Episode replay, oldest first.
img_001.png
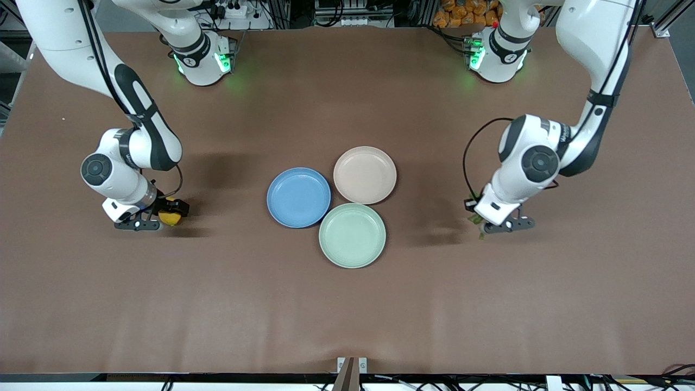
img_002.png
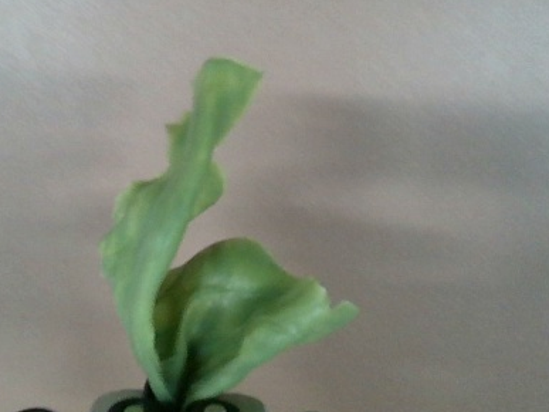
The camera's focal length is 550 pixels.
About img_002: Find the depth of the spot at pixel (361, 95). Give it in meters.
0.229 m
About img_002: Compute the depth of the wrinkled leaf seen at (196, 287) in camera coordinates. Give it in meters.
0.131 m
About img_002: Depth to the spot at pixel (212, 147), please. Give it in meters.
0.126 m
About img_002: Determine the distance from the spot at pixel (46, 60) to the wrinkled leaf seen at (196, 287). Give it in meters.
0.138 m
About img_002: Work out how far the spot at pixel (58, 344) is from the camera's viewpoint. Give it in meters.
0.246 m
